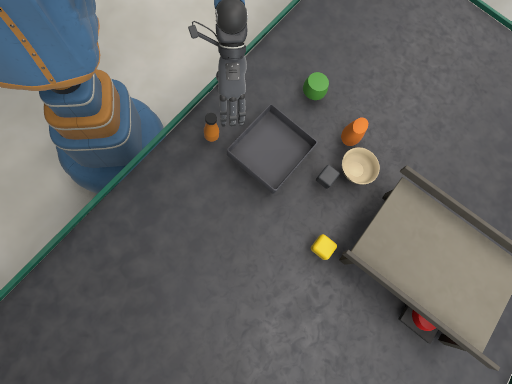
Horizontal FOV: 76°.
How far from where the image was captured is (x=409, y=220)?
95.0 cm

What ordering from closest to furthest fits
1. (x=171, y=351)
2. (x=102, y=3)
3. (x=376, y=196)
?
(x=171, y=351) → (x=376, y=196) → (x=102, y=3)

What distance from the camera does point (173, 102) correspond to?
205.6 centimetres

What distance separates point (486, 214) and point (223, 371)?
1000mm

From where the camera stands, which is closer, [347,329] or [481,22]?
[347,329]

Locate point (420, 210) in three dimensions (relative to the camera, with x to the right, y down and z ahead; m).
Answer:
(0.479, 0.054, 0.961)

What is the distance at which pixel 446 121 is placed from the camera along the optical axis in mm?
1208

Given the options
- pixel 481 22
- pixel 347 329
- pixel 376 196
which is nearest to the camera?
pixel 347 329

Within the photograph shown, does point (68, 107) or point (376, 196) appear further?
point (68, 107)

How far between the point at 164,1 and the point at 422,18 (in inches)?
66.44

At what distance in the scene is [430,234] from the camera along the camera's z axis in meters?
0.943

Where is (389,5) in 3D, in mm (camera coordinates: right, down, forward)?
(532, -743, 1314)

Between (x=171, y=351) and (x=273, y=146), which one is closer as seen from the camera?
(x=171, y=351)

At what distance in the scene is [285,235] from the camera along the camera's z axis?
1.033 metres

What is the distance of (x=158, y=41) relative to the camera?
7.059 ft

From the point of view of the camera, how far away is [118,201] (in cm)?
99.9

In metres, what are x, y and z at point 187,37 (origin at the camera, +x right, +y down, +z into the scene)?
(-0.454, -1.023, 2.184)

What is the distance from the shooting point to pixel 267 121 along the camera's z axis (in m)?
1.098

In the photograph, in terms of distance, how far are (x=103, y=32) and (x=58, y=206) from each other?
1.152 m

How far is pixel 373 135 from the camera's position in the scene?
115.8 centimetres

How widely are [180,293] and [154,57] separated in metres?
1.699

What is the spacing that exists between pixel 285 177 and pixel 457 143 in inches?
25.96

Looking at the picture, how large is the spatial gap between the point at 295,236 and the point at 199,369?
46.6 cm
